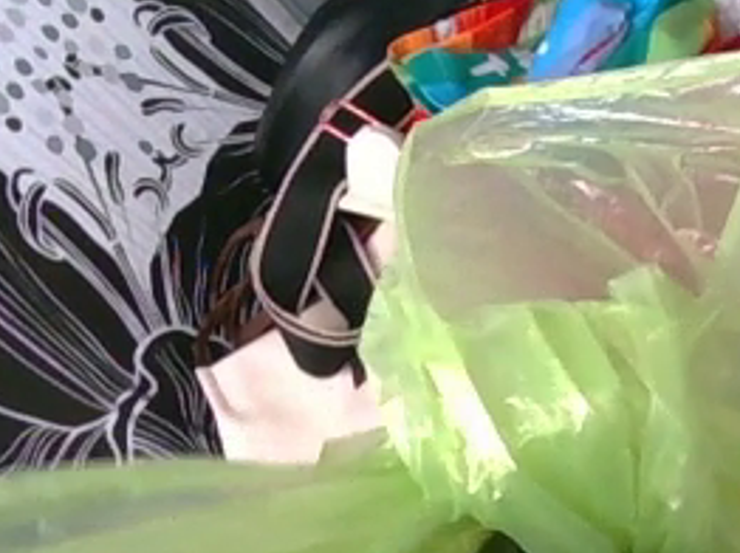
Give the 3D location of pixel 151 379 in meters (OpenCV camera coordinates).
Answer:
(-0.150, 0.073, 0.793)

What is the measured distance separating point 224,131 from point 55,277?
0.186 metres

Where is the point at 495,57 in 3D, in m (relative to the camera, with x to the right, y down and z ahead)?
(0.085, -0.145, 0.748)

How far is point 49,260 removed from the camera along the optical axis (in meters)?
0.763

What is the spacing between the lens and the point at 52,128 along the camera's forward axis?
78.2 centimetres

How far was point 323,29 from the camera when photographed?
760mm

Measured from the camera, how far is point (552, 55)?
707mm

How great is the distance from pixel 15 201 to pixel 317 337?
0.699 feet

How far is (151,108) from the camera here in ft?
2.744

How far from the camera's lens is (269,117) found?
0.793 m

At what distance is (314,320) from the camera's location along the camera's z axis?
2.405 feet

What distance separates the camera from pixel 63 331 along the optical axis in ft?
2.490

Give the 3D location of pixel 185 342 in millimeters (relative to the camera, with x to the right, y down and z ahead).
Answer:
(-130, 49, 818)

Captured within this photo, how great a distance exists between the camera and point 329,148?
2.366 feet
